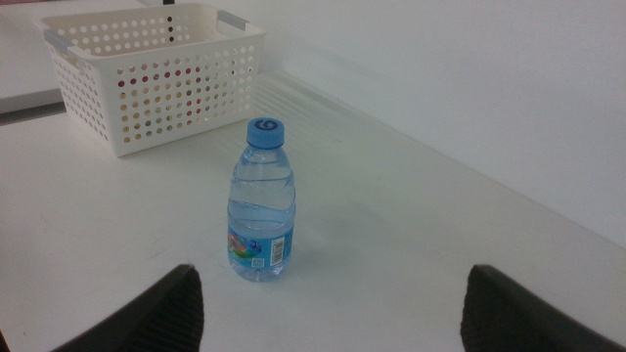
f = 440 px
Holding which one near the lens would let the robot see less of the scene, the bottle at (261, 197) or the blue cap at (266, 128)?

the bottle

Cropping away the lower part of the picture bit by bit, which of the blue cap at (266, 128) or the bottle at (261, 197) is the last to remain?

the blue cap

